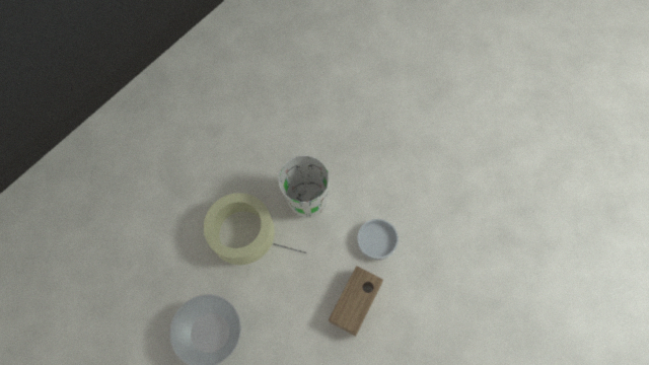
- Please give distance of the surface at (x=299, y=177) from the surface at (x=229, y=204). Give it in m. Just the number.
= 0.122
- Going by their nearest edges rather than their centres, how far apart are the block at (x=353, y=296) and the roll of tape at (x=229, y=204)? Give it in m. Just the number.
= 0.141
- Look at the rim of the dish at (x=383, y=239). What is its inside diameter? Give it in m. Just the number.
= 0.060
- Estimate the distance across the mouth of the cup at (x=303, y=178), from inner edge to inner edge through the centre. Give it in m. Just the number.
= 0.074
